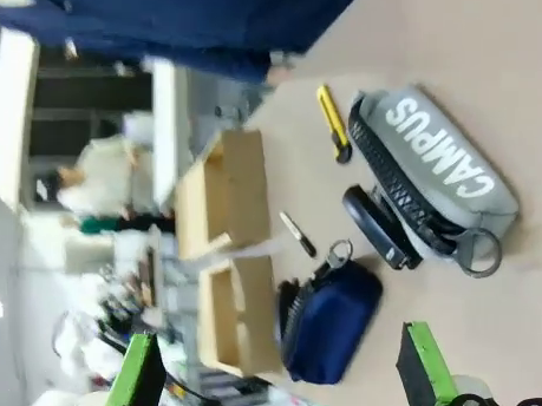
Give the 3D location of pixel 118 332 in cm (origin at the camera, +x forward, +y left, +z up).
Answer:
(111.3, 42.5, -35.9)

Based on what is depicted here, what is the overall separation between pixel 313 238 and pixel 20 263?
5.593m

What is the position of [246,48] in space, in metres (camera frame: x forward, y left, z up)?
(0.758, 0.044, 0.284)

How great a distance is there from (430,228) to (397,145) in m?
0.107

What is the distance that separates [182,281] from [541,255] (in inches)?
110.69

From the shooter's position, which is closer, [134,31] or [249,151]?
[134,31]

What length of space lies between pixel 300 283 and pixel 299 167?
7.99 inches

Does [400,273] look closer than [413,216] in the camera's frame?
No

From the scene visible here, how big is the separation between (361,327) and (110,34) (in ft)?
2.024

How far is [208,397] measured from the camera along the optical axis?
2.524 metres

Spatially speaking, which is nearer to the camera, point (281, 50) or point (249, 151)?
point (281, 50)

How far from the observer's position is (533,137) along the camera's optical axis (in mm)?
320

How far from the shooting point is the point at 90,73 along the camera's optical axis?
16.332ft

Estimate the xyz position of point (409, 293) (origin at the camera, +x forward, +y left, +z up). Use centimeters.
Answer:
(47.9, -16.2, -10.4)

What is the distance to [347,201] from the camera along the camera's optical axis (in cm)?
50.1

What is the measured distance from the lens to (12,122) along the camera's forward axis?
4.466 metres

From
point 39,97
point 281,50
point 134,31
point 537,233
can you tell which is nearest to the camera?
point 537,233

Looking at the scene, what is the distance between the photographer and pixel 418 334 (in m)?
0.124

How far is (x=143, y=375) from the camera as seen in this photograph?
116mm

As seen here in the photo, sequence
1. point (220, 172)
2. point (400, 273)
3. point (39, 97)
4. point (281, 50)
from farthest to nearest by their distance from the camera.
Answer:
point (39, 97) > point (220, 172) > point (281, 50) > point (400, 273)

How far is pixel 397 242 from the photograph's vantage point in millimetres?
453

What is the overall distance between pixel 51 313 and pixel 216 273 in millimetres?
5209

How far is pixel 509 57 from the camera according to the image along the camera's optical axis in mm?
336
